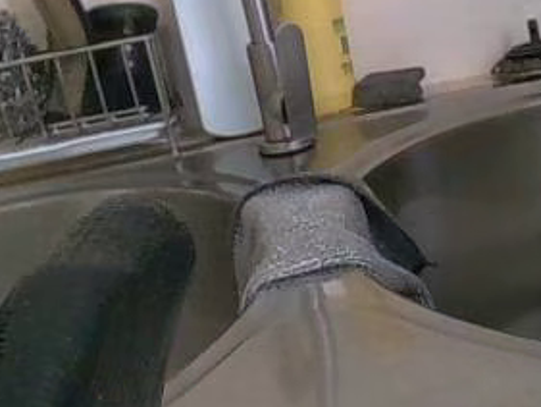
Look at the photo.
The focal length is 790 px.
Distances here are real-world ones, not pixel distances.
Checking: how far is pixel [176, 70] from pixel [264, 367]? Answer: 0.381 metres.
Is pixel [324, 89] set back farther from the camera than pixel [515, 317]? Answer: Yes.
Which is more close to camera, pixel [528, 326] or pixel [176, 70]? Answer: Pixel [528, 326].
Can you tell me which is farther away, pixel [266, 309] or pixel [264, 367]? Answer: Pixel [266, 309].
Say the depth of pixel [424, 342]. Answer: 0.242 metres.
